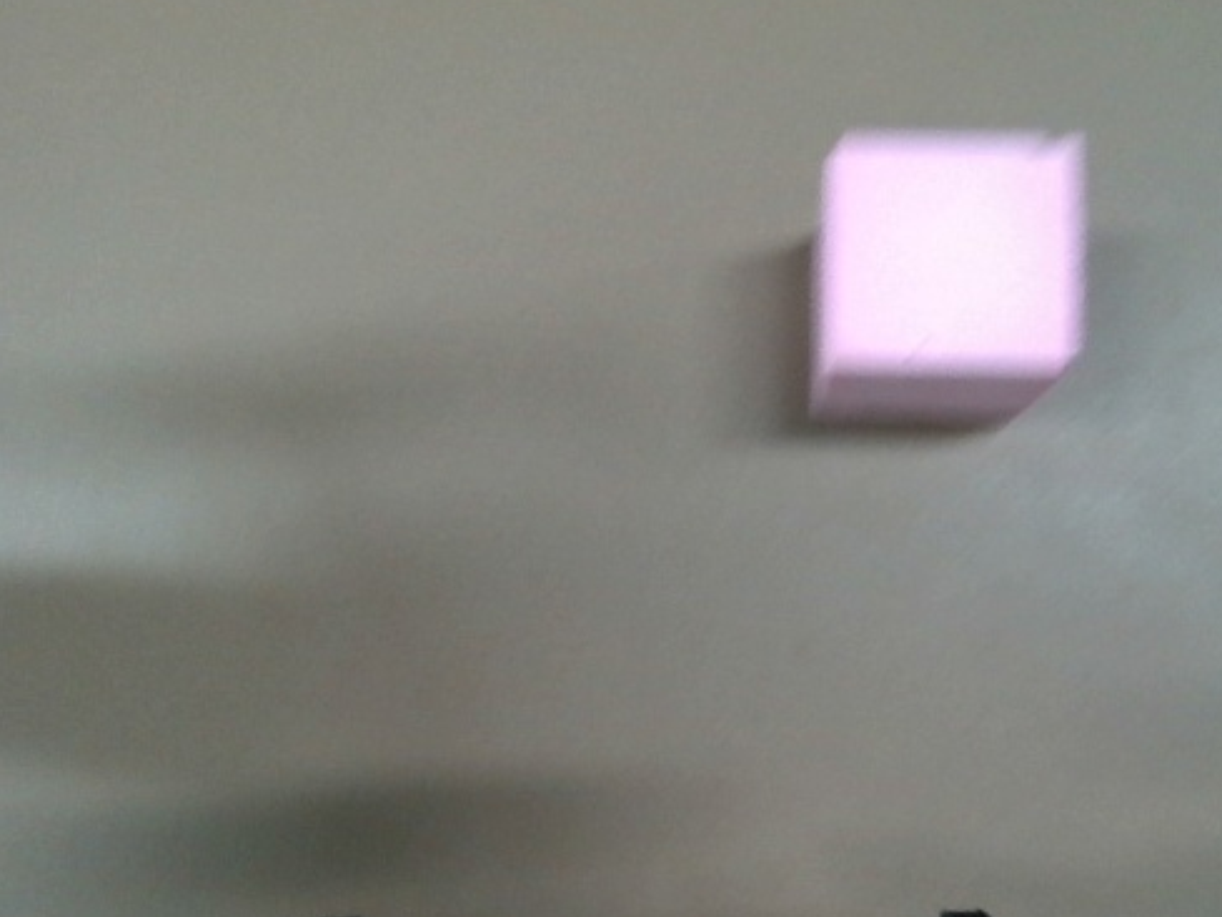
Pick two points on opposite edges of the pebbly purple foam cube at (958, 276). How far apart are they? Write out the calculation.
Physical span ~ 6.9 cm
Edges: (817, 273), (1082, 279)
Span in the image = sqrt((1082 - 817)**2 + (279 - 273)**2) = 265 px
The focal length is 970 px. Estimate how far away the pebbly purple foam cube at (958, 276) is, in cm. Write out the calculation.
Distance from the camera = focal length * physical span / span in the image = 970 * 6.9 / 265 = 25.3 cm
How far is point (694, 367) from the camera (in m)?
0.314
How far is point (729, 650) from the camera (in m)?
0.307
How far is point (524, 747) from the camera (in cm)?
30.9
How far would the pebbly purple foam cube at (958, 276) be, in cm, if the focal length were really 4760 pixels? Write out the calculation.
Distance from the camera = focal length * physical span / span in the image = 4760 * 6.9 / 265 = 123.9 cm
